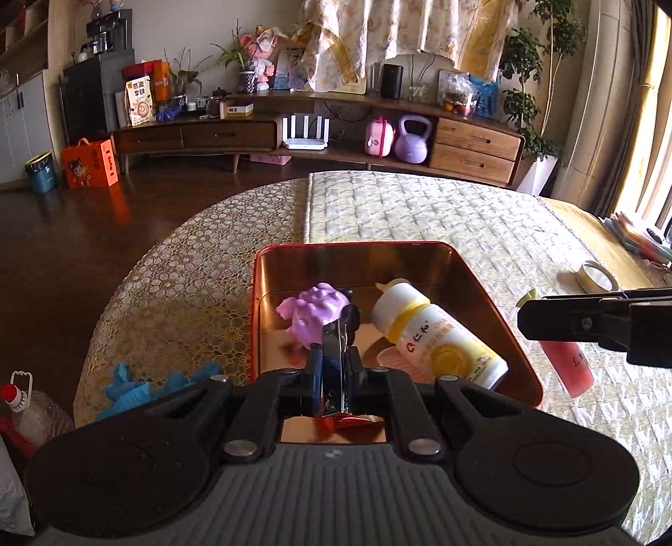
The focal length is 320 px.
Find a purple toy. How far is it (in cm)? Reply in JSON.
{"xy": [313, 309], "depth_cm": 22.3}
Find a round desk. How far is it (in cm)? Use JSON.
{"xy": [420, 219], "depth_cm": 44.6}
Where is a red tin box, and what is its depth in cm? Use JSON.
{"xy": [462, 301], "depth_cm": 26.8}
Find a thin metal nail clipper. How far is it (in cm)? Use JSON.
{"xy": [334, 342], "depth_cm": 14.5}
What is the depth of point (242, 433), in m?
0.06
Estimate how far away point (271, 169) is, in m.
1.76
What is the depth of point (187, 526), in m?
0.04
